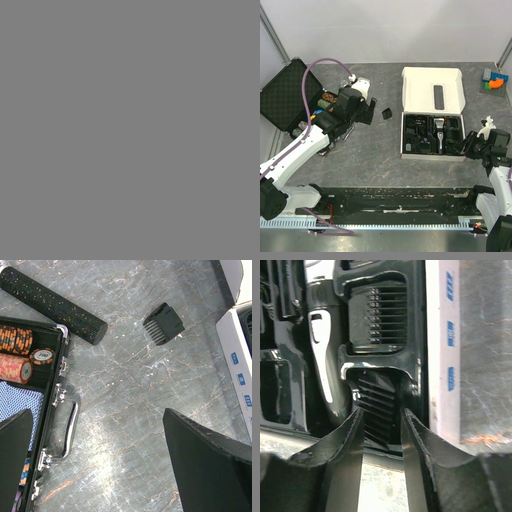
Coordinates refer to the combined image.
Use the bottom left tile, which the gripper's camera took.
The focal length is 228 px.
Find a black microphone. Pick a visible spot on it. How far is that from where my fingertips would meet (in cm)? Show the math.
Where the fingertips would meet: pixel (97, 415), depth ≈ 14.9 cm
Black microphone: pixel (48, 299), depth ≈ 34.0 cm
Ahead = object depth − fingertip depth = 34.0 − 14.9 = 19.1 cm
Right of the fingertips ≈ -7.7 cm
Down from the fingertips ≈ -14.9 cm
Straight-line distance = √(ahead² + right² + down²) = √(19.1² + (-7.7)² + (-14.9)²) = 25.4 cm
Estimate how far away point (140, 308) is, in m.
0.36
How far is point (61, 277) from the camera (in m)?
0.38
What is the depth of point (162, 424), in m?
0.34
